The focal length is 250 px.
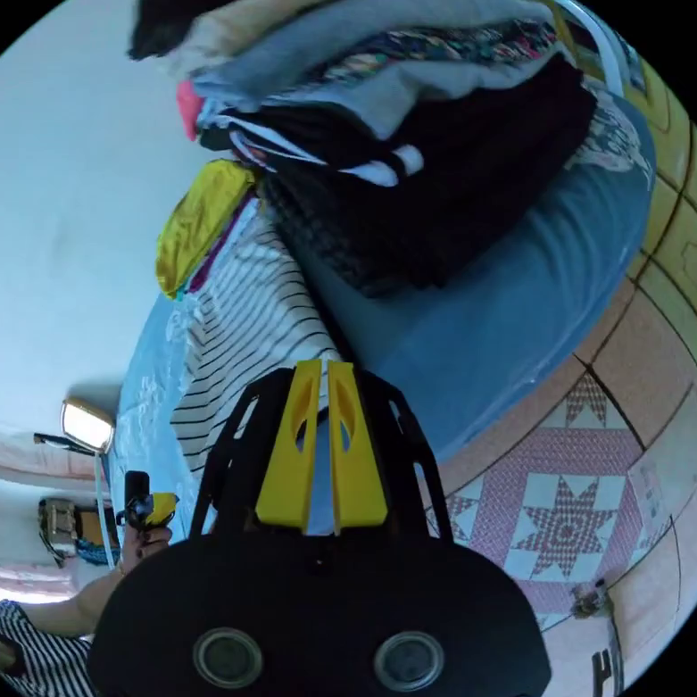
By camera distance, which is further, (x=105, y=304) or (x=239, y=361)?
(x=105, y=304)

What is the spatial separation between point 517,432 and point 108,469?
232.9cm

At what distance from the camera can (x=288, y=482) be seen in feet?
0.204

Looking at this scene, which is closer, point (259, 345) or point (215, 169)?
point (259, 345)

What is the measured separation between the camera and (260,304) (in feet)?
1.162

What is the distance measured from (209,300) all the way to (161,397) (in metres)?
0.483

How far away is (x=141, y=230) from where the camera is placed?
0.750 meters

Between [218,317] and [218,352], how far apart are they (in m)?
0.096

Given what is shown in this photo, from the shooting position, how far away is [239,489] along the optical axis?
0.188 feet

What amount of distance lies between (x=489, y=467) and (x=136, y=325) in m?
1.644

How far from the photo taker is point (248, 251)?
16.77 inches

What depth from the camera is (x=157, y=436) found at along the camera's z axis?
0.647 m

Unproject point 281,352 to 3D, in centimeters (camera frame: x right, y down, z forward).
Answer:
(-8.0, 0.5, 29.0)

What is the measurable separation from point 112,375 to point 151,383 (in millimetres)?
658

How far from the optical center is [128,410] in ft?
3.078

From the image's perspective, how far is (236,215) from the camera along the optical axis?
0.506m

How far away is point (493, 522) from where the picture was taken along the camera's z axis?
1.934 ft

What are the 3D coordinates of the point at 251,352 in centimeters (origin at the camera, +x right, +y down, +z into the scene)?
(-13.5, 0.5, 32.9)

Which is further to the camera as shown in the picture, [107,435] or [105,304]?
[107,435]

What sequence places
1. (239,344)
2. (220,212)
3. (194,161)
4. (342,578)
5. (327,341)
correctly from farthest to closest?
(194,161) → (220,212) → (239,344) → (327,341) → (342,578)

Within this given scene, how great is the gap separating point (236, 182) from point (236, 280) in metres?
0.274

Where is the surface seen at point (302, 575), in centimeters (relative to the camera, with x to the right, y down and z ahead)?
(-0.8, 4.6, 3.7)

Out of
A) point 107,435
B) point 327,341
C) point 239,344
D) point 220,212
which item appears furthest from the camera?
point 107,435
